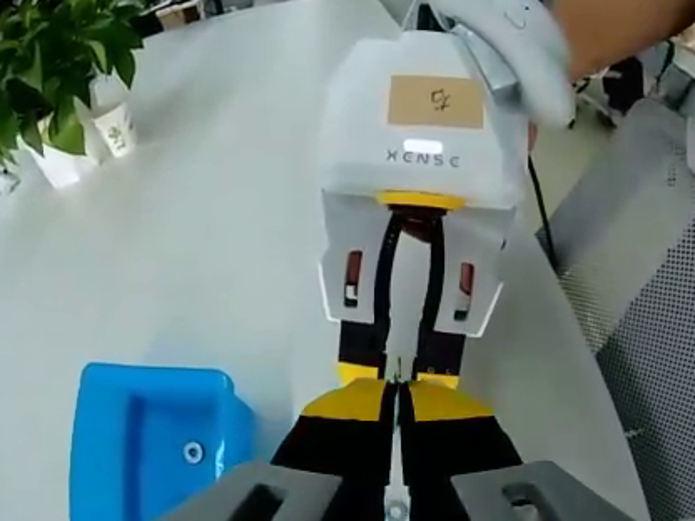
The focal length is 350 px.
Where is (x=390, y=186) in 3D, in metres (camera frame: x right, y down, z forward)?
(0.012, -0.021, 0.096)

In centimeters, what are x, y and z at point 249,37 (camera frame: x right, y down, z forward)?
(-29.7, -61.1, 82.2)

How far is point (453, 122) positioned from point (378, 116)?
2.1 centimetres

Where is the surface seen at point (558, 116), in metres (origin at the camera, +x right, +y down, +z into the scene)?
(0.063, -0.043, 0.086)

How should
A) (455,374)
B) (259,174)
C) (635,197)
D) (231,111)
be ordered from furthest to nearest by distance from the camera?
(231,111), (259,174), (635,197), (455,374)

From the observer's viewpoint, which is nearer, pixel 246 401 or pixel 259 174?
pixel 246 401

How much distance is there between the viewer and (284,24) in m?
0.890

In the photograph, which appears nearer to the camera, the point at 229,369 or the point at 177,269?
the point at 229,369

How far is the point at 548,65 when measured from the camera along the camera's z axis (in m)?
0.076

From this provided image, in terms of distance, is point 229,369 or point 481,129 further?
point 229,369

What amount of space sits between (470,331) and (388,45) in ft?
0.409

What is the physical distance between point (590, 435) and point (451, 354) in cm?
13.4

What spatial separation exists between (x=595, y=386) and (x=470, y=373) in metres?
0.096

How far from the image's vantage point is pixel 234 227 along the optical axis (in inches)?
13.11

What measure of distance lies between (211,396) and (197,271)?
0.135 m

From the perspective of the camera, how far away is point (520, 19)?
0.236 feet

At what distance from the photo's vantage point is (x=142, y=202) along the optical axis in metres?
0.378

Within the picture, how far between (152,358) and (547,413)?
11.59 inches

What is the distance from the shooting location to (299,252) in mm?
305

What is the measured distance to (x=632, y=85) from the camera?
4.613 ft

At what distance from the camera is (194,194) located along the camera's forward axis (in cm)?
37.5

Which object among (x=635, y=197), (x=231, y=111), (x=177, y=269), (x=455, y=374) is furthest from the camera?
(x=231, y=111)

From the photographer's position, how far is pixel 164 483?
0.604 ft
